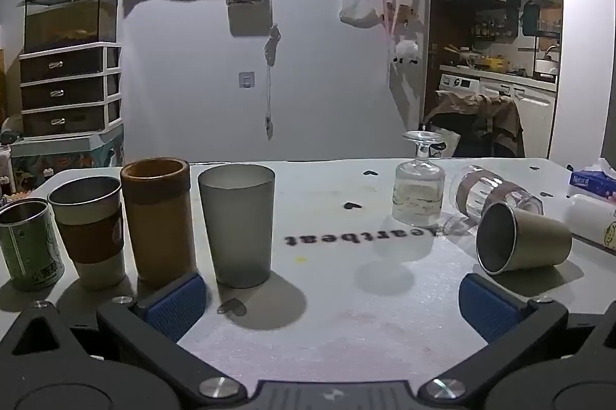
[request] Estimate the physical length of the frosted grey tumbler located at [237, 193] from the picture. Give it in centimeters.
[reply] 12.4 cm
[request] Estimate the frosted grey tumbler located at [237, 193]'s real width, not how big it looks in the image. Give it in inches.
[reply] 2.5 in
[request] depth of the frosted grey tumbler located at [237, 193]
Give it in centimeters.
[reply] 33.4 cm
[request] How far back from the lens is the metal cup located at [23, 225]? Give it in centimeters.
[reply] 29.6 cm
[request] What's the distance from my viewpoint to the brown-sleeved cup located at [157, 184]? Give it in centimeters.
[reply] 32.6 cm
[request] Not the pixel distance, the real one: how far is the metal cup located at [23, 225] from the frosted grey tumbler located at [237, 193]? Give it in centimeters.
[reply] 23.5 cm
